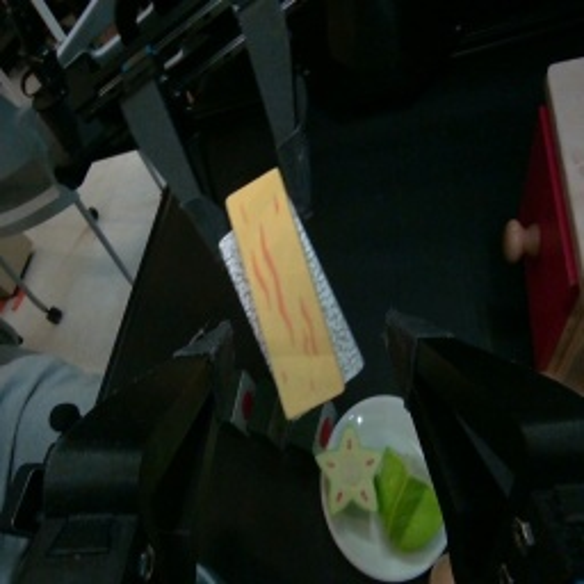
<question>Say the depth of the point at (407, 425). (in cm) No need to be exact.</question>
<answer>Around 29 cm.</answer>
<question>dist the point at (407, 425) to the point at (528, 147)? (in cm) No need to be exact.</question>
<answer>Around 26 cm.</answer>
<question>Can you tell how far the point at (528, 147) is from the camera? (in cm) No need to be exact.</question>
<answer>Around 37 cm.</answer>
